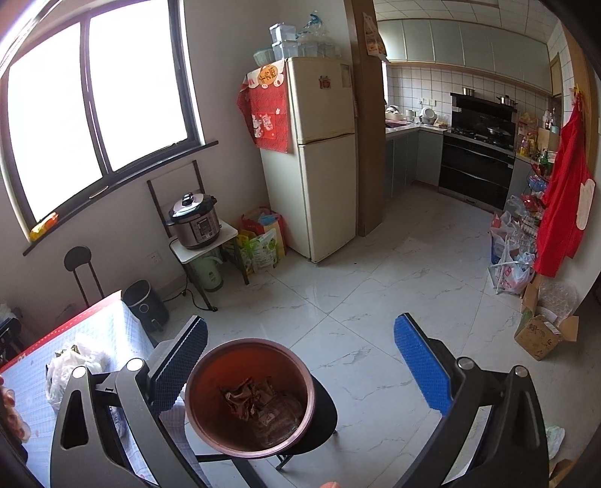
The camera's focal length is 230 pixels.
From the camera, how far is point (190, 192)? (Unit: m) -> 1.420
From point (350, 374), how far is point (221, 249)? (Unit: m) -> 1.247
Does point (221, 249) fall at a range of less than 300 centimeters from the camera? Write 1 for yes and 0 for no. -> 1
